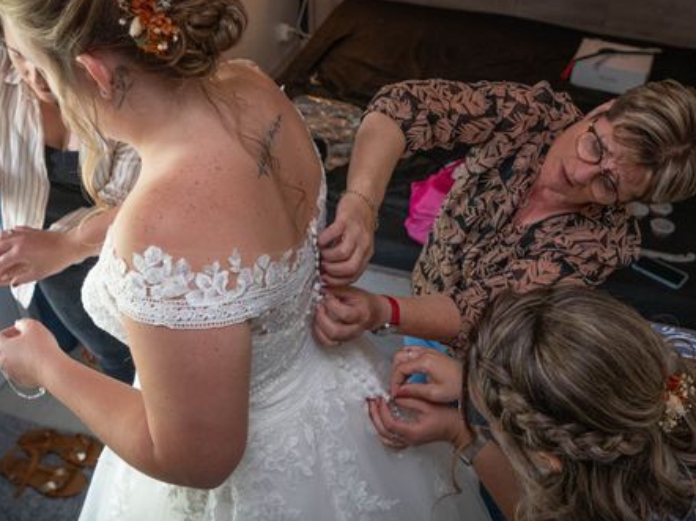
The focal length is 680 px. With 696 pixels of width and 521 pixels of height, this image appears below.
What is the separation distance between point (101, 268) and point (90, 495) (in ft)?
2.18

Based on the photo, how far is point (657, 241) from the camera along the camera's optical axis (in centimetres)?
220

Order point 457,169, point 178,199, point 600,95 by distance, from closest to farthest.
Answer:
point 178,199 → point 457,169 → point 600,95

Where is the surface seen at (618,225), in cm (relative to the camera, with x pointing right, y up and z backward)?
(59, 8, -146)

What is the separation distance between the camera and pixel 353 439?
127 cm

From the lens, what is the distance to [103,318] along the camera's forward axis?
1.09 m

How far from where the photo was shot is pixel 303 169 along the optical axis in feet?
3.63

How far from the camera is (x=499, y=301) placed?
1.05 m

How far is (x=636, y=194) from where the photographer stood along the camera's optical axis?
1372 mm

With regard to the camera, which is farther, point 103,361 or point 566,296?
point 103,361

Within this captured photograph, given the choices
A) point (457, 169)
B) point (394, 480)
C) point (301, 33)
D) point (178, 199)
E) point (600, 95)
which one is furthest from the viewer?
point (301, 33)

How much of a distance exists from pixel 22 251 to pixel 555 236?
1122 mm

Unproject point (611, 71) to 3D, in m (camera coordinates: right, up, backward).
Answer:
(1.19, 0.85, -2.97)

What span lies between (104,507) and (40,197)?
2.72ft

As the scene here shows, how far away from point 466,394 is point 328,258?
34cm

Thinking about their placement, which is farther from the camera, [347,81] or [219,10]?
[347,81]

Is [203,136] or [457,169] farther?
[457,169]

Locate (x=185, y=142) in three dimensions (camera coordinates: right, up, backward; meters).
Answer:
(-0.22, 0.16, -0.93)

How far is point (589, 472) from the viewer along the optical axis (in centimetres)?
96

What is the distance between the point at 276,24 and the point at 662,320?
290cm

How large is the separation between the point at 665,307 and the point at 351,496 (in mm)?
1265

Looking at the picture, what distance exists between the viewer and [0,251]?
143 centimetres

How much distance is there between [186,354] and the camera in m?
0.88
